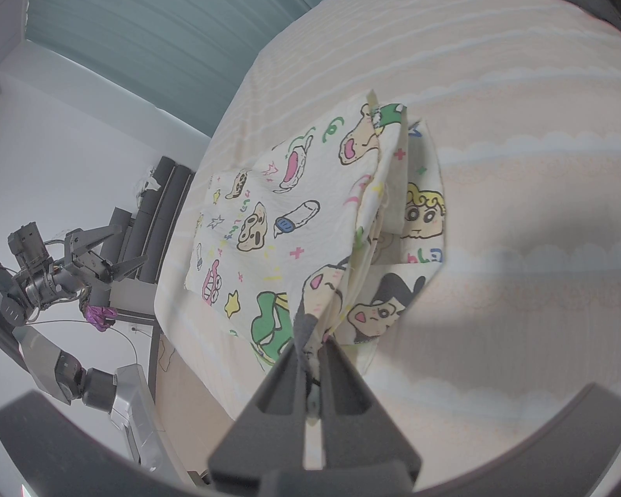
<question>Find how much deeper the point at (x=140, y=248) is than the point at (x=383, y=147) in this image.</question>
<answer>136.1 cm.</answer>
<question>Checking: how far is the point at (x=178, y=190) from my camera right now?</question>
<answer>167.6 cm.</answer>
<question>depth check: the point at (x=272, y=67) vs the point at (x=340, y=58), which is farther</question>
<answer>The point at (x=272, y=67).</answer>
<question>Along the viewing direction, how far away is the point at (x=374, y=271)?</question>
<answer>11.7 cm.</answer>
<question>Please give distance of the point at (x=140, y=248) from the point at (x=340, y=58).</question>
<answer>199.0 cm.</answer>
<question>what is distance of the point at (x=406, y=291) to the camera</question>
<answer>10.9 cm.</answer>
